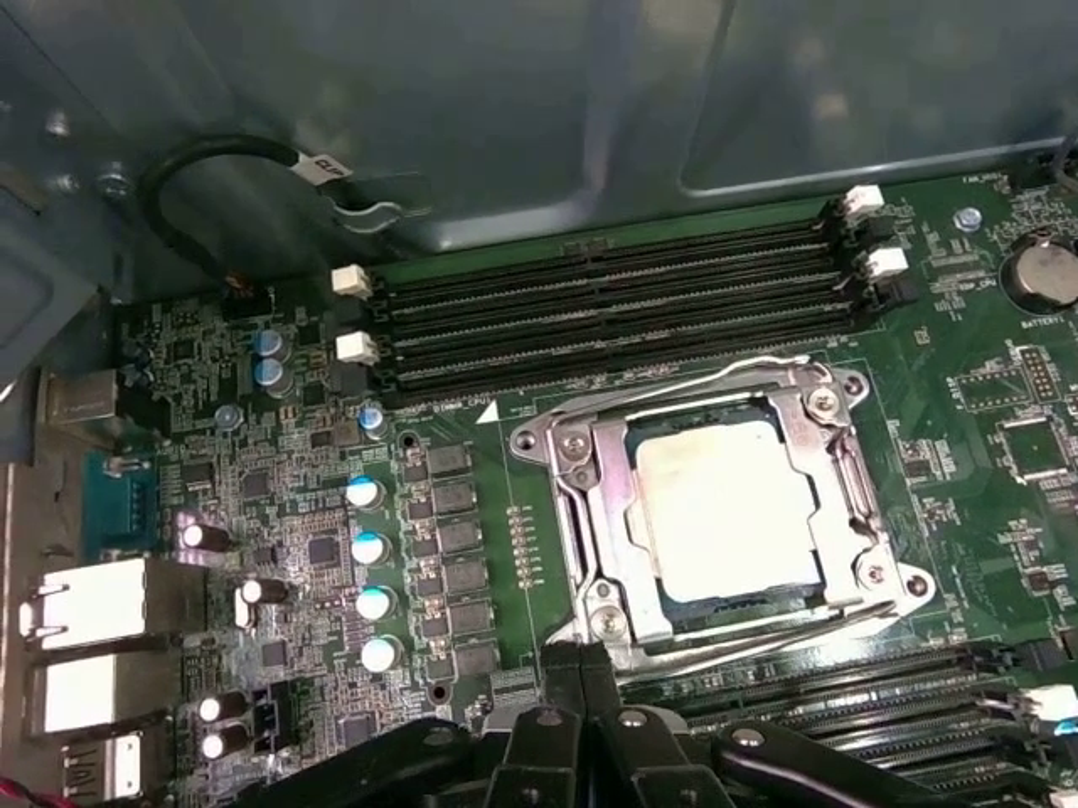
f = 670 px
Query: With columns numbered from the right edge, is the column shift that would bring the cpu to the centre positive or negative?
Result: positive
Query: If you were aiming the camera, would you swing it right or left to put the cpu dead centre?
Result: right
